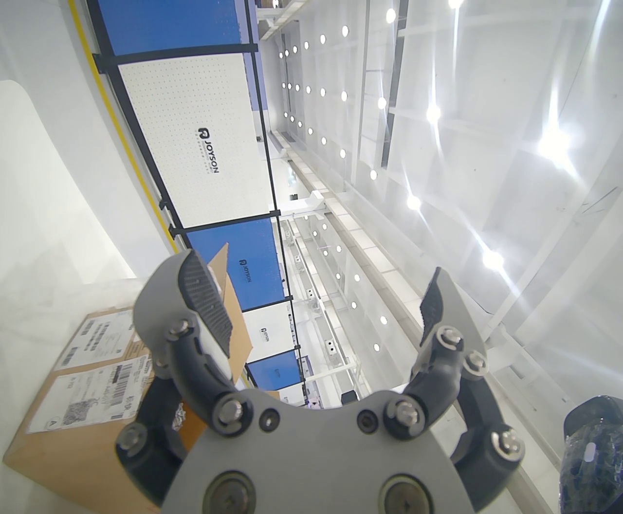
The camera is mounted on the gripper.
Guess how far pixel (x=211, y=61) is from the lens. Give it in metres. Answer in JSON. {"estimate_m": 1.73}
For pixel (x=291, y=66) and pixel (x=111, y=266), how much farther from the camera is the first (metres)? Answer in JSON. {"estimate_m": 8.40}
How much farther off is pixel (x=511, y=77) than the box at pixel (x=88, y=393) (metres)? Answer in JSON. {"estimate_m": 3.01}
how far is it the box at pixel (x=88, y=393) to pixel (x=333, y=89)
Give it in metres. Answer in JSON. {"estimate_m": 9.41}
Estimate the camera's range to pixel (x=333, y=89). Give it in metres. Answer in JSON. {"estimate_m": 7.62}
